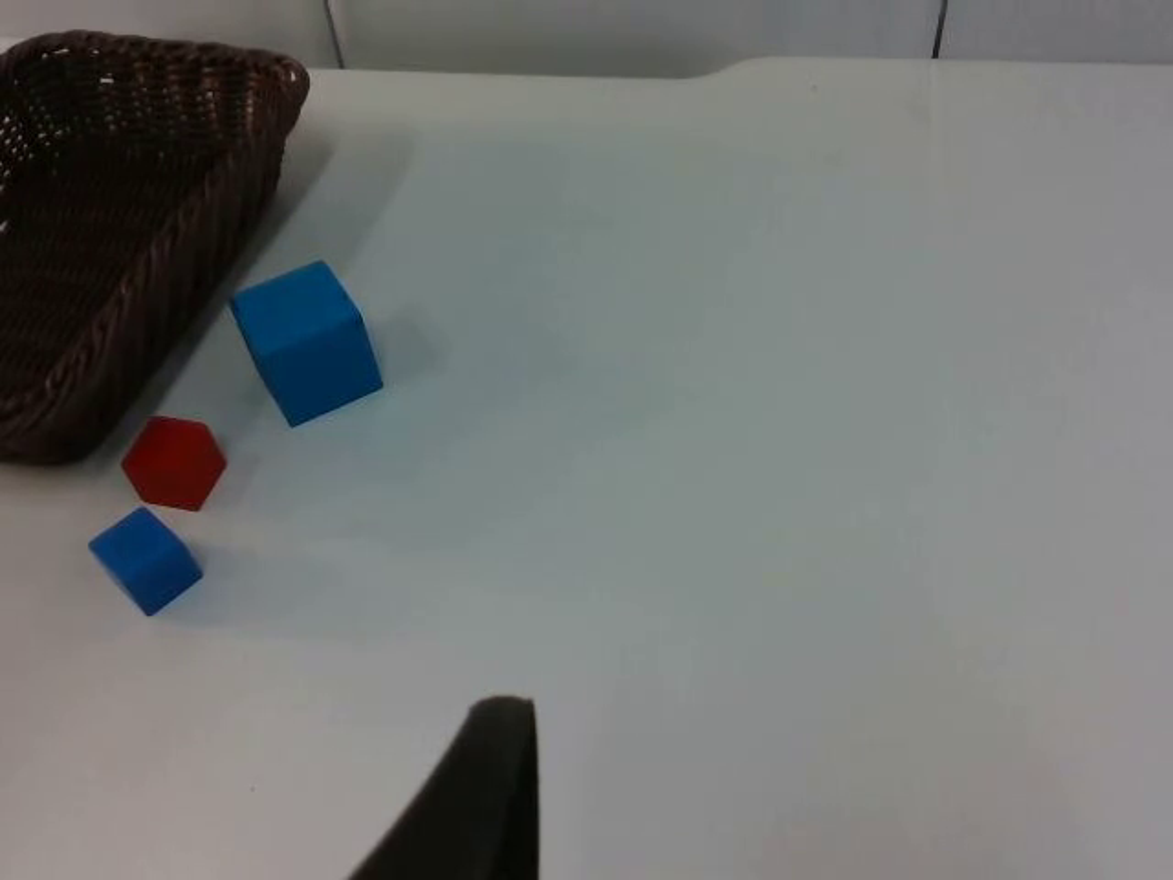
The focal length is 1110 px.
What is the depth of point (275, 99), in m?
0.62
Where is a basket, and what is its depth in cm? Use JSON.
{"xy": [143, 145], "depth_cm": 68.7}
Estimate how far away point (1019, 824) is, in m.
0.40
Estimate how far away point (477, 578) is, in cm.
48.1
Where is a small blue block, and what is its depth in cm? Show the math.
Position in the image: (303, 330)
Edges: (280, 278), (337, 405)
Size in pixels = sqrt((337 - 280)**2 + (405 - 278)**2) = 139 px
Physical size ~ 6.6 cm
Depth = focal length * physical size / size in pixels = 1110 * 6.6 / 139 = 52.7 cm
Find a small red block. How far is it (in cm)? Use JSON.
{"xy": [173, 466], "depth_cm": 49.8}
